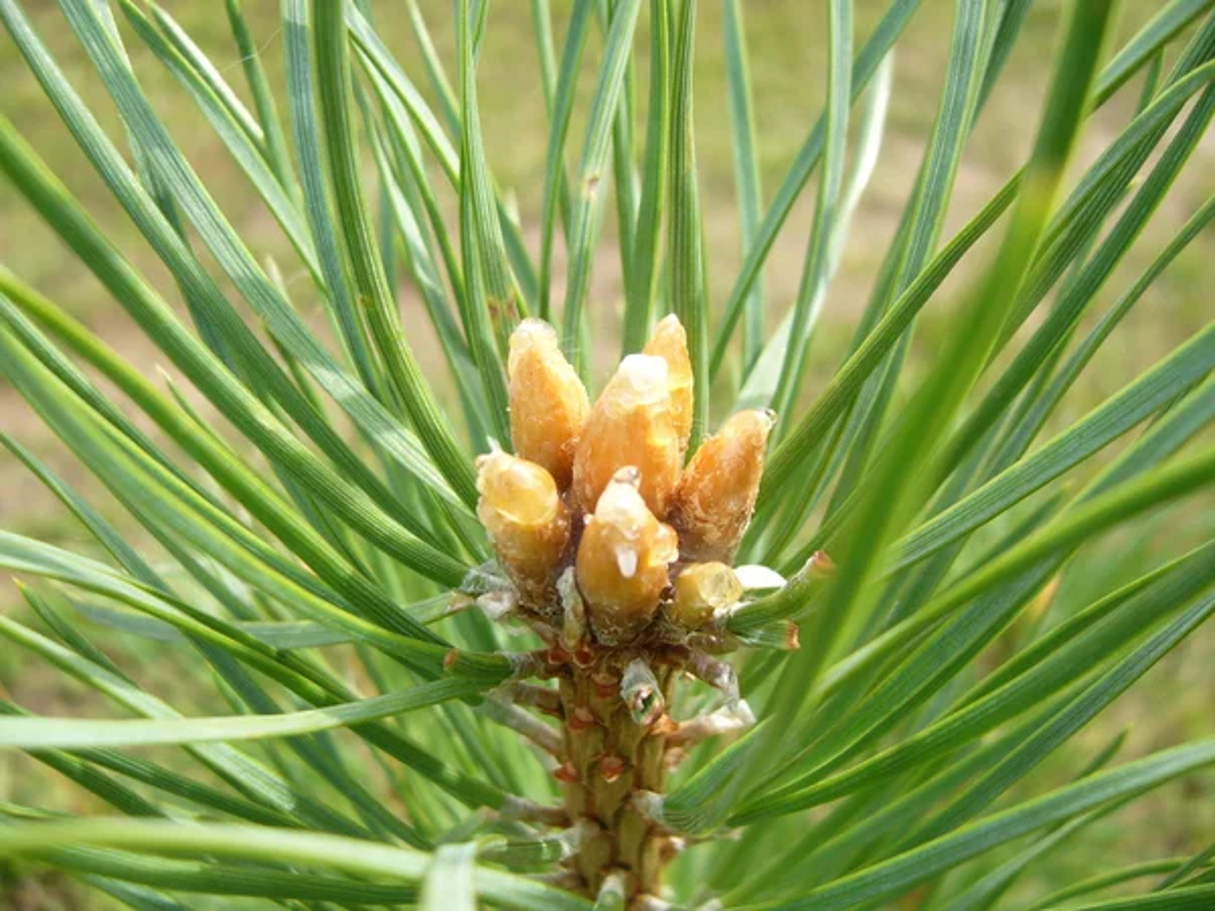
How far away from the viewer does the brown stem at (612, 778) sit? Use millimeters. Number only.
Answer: 139
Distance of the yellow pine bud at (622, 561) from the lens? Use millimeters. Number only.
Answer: 119
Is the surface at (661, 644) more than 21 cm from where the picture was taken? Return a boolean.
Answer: false
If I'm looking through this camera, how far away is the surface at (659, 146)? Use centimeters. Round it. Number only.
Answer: 13
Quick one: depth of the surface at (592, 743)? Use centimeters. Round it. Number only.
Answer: 14
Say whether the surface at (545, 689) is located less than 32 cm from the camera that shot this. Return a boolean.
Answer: true
